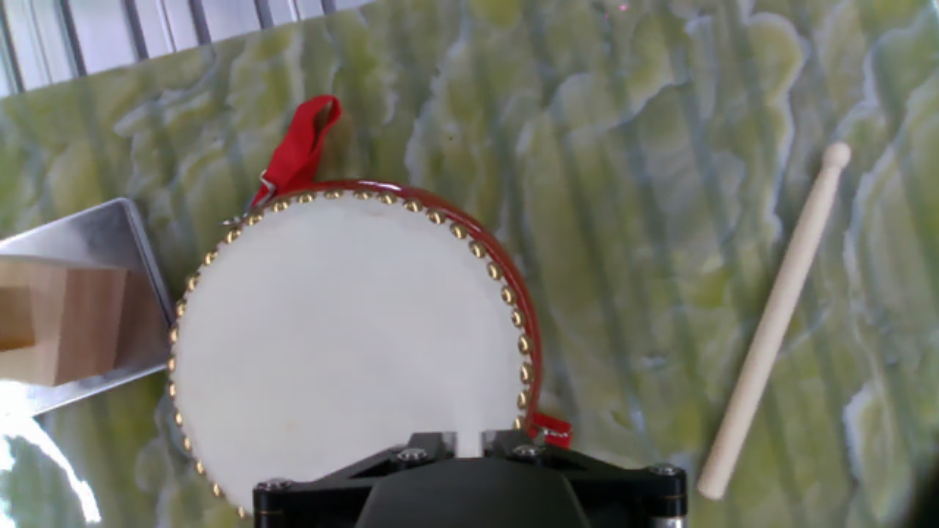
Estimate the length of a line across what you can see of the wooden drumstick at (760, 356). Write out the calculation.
True size ≈ 22.7 cm
Edge pixels: (707, 497), (842, 142)
Size in the image = sqrt((842 - 707)^2 + (497 - 142)^2) = 380 px
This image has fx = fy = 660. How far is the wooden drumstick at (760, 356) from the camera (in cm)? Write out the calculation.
Depth = focal length * true size / size in the image = 660 * 22.7 / 380 = 39.4 cm
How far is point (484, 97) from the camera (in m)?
0.41
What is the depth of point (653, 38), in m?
0.41
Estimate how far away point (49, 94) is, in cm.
41.0
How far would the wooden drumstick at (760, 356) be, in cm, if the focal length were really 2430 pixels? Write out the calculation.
Depth = focal length * true size / size in the image = 2430 * 22.7 / 380 = 145.2 cm
